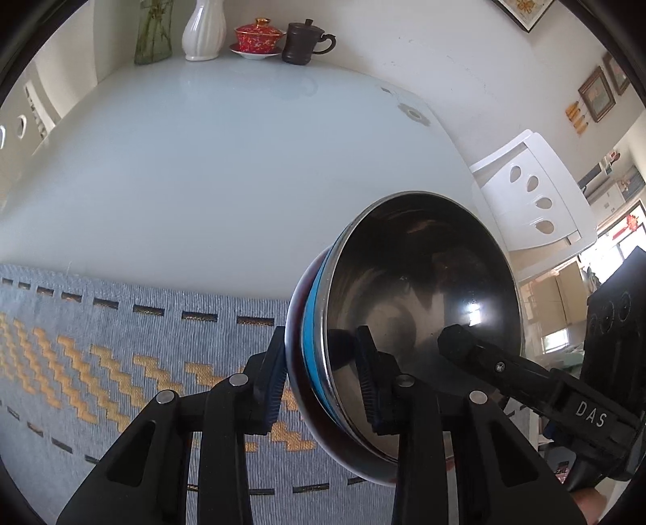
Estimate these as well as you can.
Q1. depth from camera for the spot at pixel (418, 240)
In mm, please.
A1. Approximately 125 millimeters.

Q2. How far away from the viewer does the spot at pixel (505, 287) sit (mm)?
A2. Approximately 112 millimeters.

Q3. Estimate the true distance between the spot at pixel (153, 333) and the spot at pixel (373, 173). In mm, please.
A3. Approximately 279 millimeters.

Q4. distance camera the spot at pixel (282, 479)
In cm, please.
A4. Approximately 12.0 centimeters.

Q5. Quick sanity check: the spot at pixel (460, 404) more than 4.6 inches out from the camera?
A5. No.

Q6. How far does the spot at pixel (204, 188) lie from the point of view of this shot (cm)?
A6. Approximately 19.8 centimeters.

